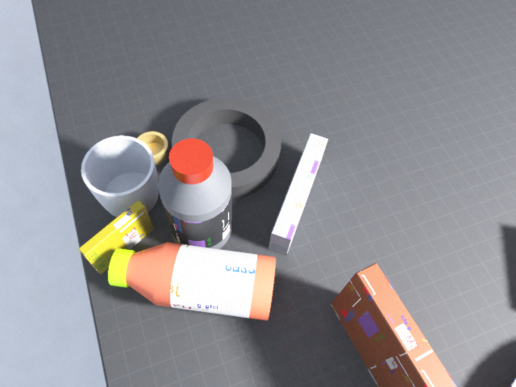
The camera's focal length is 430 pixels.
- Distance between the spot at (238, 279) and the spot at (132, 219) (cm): 10
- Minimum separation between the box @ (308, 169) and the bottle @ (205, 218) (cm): 4
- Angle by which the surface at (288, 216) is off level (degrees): 0
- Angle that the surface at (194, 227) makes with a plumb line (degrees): 0
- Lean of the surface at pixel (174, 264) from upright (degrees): 87
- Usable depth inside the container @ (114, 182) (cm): 5
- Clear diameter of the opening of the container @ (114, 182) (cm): 5
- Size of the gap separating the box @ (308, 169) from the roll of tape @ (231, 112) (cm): 2
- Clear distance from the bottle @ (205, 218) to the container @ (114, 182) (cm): 2
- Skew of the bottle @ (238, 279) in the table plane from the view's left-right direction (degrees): 7
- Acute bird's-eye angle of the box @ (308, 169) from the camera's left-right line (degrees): 70
